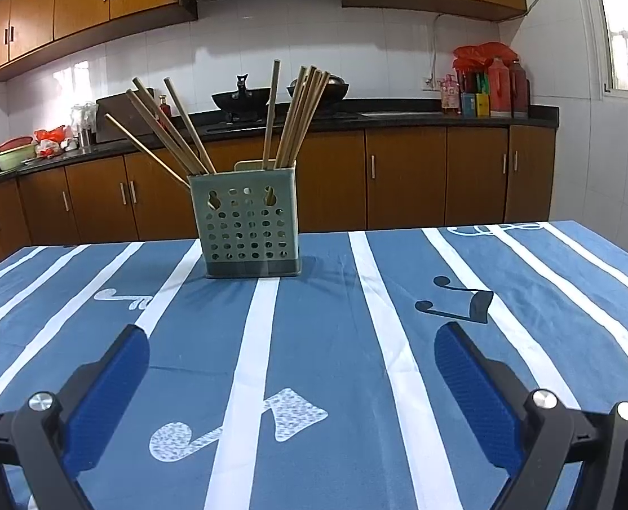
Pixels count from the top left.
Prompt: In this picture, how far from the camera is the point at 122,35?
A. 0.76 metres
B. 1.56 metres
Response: B.

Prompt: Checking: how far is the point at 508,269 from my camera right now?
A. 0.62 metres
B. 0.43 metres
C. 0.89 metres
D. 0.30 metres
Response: B.

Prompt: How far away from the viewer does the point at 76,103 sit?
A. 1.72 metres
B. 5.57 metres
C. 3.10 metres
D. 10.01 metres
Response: A.

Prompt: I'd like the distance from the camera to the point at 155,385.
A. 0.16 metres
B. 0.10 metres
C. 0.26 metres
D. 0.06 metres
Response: C.

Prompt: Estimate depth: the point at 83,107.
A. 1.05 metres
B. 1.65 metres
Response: B.

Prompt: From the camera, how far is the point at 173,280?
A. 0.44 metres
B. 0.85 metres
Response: A.

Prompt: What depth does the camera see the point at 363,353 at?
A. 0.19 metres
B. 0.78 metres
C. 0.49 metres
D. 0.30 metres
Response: D.

